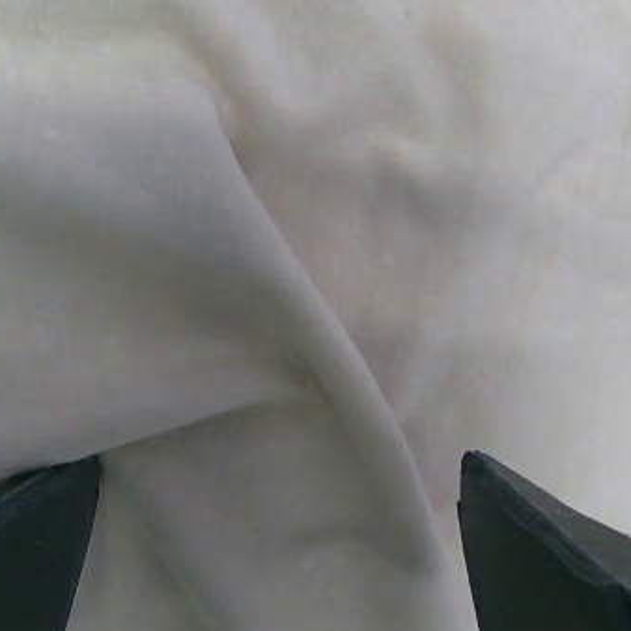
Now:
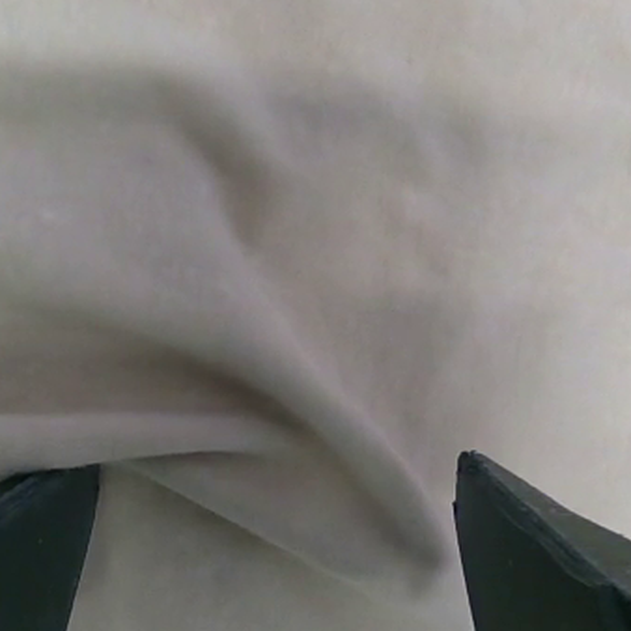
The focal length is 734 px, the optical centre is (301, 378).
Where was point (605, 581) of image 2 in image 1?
on the gripper
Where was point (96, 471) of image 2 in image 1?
on the gripper
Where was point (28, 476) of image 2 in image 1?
on the gripper
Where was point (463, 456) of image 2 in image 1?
on the gripper
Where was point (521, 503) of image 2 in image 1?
on the gripper
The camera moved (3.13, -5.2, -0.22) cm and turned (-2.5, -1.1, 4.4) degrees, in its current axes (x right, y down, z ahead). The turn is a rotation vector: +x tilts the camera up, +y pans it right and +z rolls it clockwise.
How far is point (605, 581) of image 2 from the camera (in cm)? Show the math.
In image 1: it moves with the camera, so can't triangulate
Depth ≈ 8.2 cm
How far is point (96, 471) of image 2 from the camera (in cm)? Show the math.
In image 1: it moves with the camera, so can't triangulate
Depth ≈ 15.2 cm
